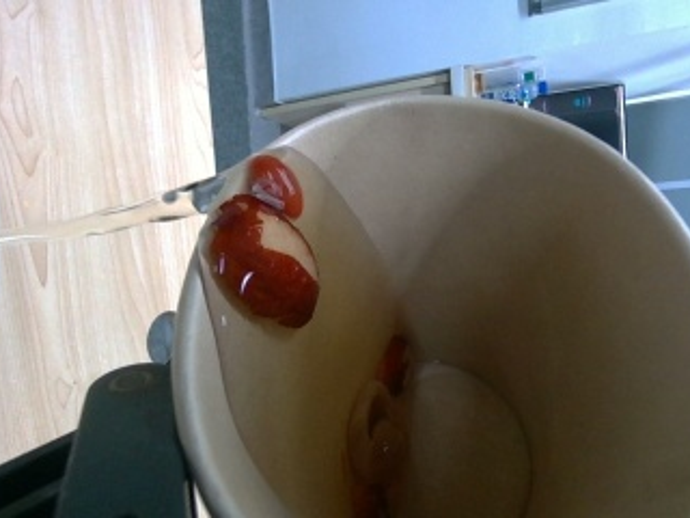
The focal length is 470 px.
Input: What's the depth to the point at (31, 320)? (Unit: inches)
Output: 12.4
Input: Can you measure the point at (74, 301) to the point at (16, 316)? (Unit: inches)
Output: 1.5
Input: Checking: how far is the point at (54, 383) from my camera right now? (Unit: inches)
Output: 12.9
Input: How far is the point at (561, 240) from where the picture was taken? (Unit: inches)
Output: 3.4
